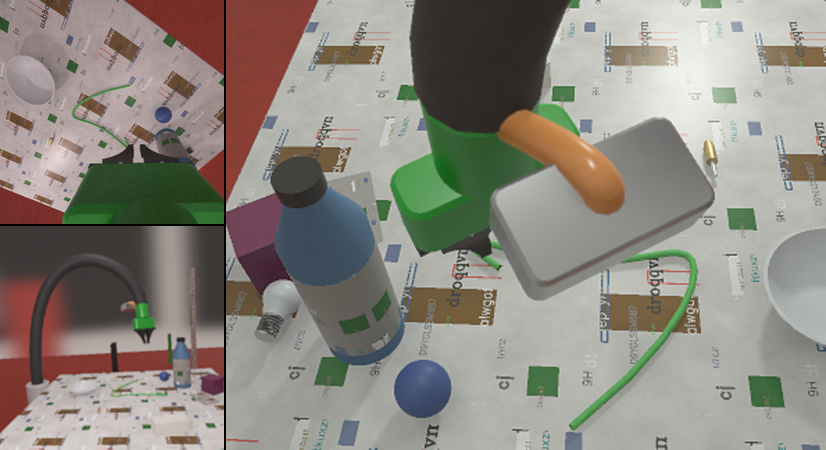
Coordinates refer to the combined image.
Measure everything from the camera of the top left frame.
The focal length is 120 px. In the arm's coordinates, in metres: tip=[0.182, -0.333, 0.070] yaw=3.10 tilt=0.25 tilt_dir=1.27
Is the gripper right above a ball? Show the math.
Ball: pixel (163, 115)
Going straight down, the gripper lands at: (136, 107)
Error right in the image ≈ 0.061 m
Error up in the image ≈ -0.003 m
Image right, in the arm's axes = (cos(yaw), sin(yaw)) = (cos(3.10), sin(3.10)) = (-0.999, 0.042)
Image up, in the arm's axes = (-sin(yaw), cos(yaw)) = (-0.042, -0.999)
Move = error right × image right + error up × image up = 0.061 × (-0.999, 0.042) + (-0.003) × (-0.042, -0.999) = (-0.061, 0.006) m
Target = tip + move = (0.182, -0.333) + (-0.061, 0.006) = (0.121, -0.327) m
Length of the move = √((-0.061)² + 0.006²) = 0.061 m
Lined up (within 0.02 m)? 0.061 ≥ 0.02, so no
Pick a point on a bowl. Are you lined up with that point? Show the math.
Bowl: pixel (29, 80)
Going straight down, the gripper lands at: (136, 107)
Error right in the image ≈ -0.259 m
Error up in the image ≈ 0.066 m
Image right, in the arm's axes = (cos(yaw), sin(yaw)) = (cos(3.10), sin(3.10)) = (-0.999, 0.042)
Image up, in the arm's axes = (-sin(yaw), cos(yaw)) = (-0.042, -0.999)
Move = error right × image right + error up × image up = -0.259 × (-0.999, 0.042) + 0.066 × (-0.042, -0.999) = (0.256, -0.077) m
Target = tip + move = (0.182, -0.333) + (0.256, -0.077) = (0.438, -0.410) m
Length of the move = √(0.256² + (-0.077)²) = 0.267 m
Lined up (within 0.02 m)? 0.267 ≥ 0.02, so no
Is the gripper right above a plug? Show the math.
Plug: pixel (50, 140)
Going straight down, the gripper lands at: (136, 107)
Error right in the image ≈ -0.246 m
Error up in the image ≈ -0.102 m
Image right, in the arm's axes = (cos(yaw), sin(yaw)) = (cos(3.10), sin(3.10)) = (-0.999, 0.042)
Image up, in the arm's axes = (-sin(yaw), cos(yaw)) = (-0.042, -0.999)
Move = error right × image right + error up × image up = -0.246 × (-0.999, 0.042) + (-0.102) × (-0.042, -0.999) = (0.250, 0.092) m
Target = tip + move = (0.182, -0.333) + (0.250, 0.092) = (0.432, -0.241) m
Length of the move = √(0.250² + 0.092²) = 0.266 m
Lined up (within 0.02 m)? 0.266 ≥ 0.02, so no
